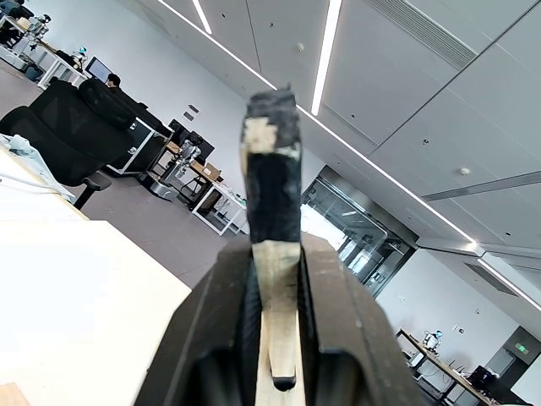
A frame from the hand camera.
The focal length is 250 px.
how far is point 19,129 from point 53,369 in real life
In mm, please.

1464

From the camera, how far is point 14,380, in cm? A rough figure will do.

26

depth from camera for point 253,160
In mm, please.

58

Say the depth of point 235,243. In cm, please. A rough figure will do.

8

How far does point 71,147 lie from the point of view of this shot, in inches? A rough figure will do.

53

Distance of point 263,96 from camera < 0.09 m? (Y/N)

Y.

